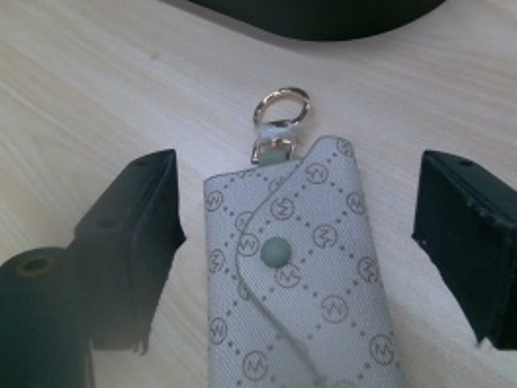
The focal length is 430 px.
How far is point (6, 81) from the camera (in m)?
0.275
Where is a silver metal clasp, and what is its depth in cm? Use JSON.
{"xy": [275, 144], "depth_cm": 18.9}
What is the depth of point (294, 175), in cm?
16.0
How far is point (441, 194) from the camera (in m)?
0.089
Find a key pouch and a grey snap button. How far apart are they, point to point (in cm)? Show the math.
Key pouch: at (298, 312), depth: about 13.6 cm
Grey snap button: at (275, 253), depth: about 14.6 cm
Gap across the image: about 1.8 cm
Depth gap = 14.6 - 13.6 = 1.0 cm
Total distance = sqrt(gap across the image^2 + depth gap^2) = sqrt(1.8^2 + 1.0^2) = 2.1 cm
